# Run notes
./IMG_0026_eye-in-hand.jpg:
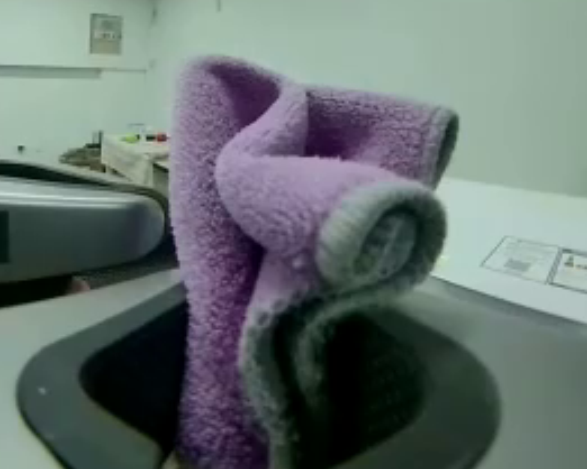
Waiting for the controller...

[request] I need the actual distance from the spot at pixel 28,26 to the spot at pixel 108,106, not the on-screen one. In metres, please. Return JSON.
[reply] {"estimate_m": 1.51}
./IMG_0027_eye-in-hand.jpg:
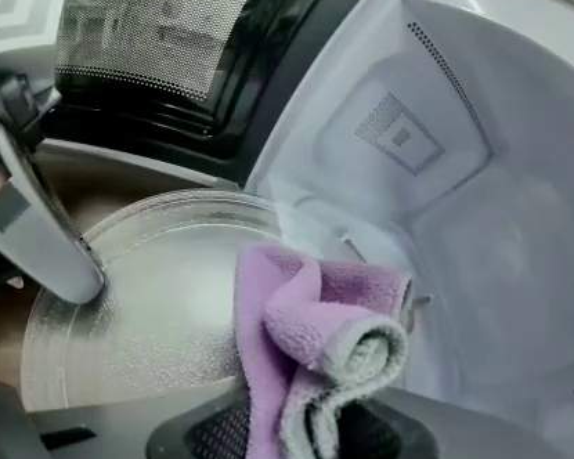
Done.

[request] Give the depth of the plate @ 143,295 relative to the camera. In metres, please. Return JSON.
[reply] {"estimate_m": 0.11}
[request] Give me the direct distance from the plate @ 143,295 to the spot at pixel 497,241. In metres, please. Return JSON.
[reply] {"estimate_m": 0.38}
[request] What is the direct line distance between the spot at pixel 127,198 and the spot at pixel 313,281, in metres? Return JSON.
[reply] {"estimate_m": 0.19}
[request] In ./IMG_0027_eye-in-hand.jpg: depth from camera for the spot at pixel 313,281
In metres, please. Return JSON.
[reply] {"estimate_m": 0.10}
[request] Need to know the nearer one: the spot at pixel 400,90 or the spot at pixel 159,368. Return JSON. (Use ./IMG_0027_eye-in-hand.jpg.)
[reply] {"estimate": "spot at pixel 159,368"}
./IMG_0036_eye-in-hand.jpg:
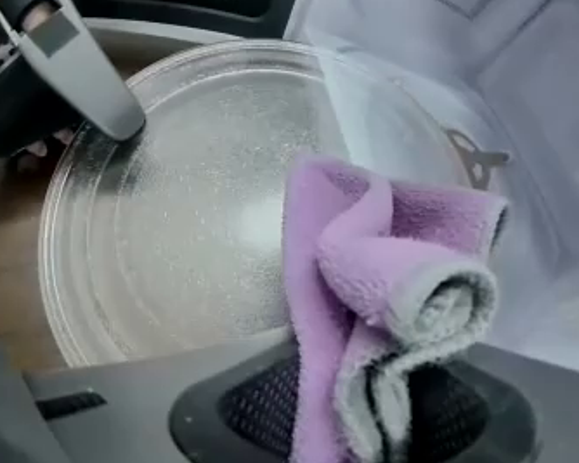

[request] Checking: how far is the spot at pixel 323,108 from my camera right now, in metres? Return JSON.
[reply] {"estimate_m": 0.17}
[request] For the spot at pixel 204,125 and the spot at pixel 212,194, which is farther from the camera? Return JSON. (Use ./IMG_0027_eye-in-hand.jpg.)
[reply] {"estimate": "spot at pixel 204,125"}
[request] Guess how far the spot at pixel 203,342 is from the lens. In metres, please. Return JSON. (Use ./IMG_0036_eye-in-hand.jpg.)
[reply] {"estimate_m": 0.13}
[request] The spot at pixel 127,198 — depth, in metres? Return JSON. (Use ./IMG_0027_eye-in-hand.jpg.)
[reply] {"estimate_m": 0.18}
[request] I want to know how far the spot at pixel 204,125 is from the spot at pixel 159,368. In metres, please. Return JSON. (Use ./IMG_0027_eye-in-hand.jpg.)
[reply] {"estimate_m": 0.19}
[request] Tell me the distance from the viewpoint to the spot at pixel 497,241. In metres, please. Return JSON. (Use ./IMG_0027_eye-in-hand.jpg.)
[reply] {"estimate_m": 0.21}
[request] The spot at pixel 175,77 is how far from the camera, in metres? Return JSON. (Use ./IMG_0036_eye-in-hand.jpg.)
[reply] {"estimate_m": 0.16}
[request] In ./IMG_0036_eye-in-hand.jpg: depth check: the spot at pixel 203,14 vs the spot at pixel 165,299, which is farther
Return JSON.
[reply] {"estimate": "spot at pixel 203,14"}
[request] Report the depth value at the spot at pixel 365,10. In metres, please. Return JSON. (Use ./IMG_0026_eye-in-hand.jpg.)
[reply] {"estimate_m": 1.90}
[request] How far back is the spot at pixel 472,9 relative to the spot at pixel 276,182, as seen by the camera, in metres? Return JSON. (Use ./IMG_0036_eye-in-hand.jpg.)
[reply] {"estimate_m": 0.03}
